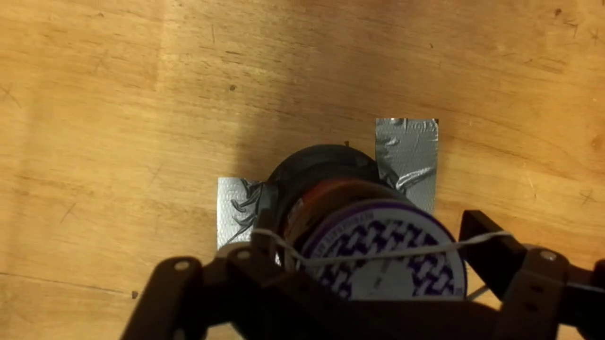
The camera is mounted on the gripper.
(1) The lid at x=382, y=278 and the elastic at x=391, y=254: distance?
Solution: Around 1.0 centimetres, point to point.
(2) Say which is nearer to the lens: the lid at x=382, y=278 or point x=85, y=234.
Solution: Should be the lid at x=382, y=278.
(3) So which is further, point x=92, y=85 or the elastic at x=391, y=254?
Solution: I'd go with point x=92, y=85.
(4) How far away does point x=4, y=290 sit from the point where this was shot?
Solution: Maybe 24.8 centimetres.
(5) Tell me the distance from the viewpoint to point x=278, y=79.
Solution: Around 24.8 centimetres.
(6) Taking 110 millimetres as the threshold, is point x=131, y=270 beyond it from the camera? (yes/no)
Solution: yes
